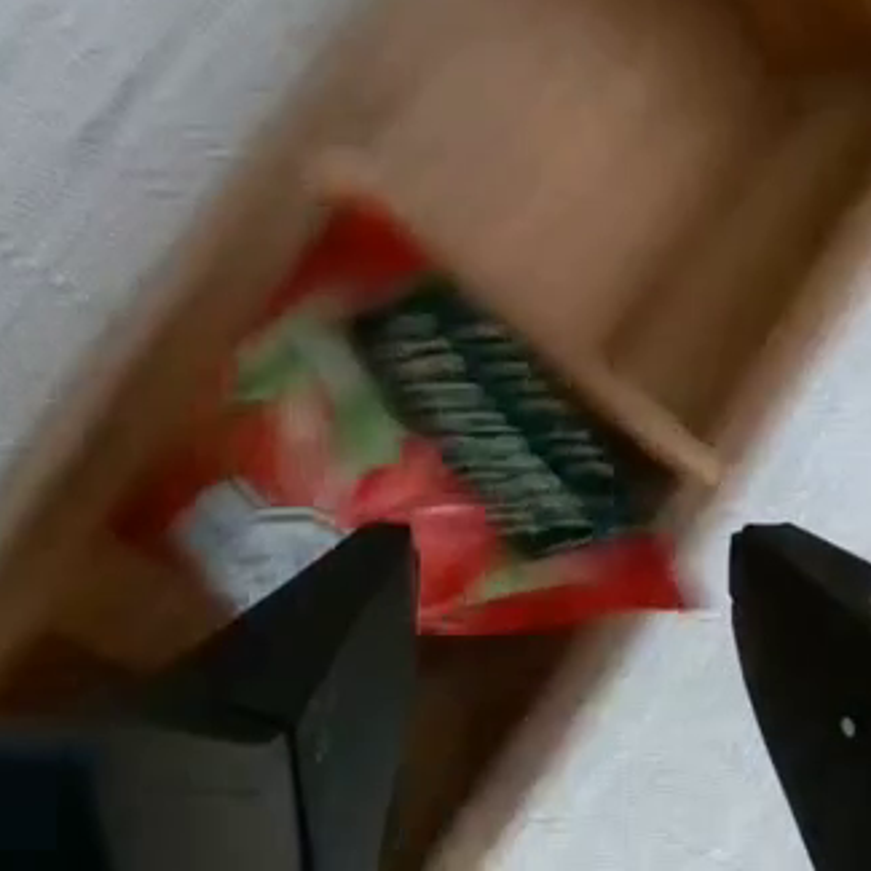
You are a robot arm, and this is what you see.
(1) Determine if the end effector, advanced 0.01 meters along its pointing direction, would still be short of the divider at 633,416. Return a boolean.
Solution: True
(2) Would the gripper have to move left or right to meet the divider at 633,416?
Solution: Right.
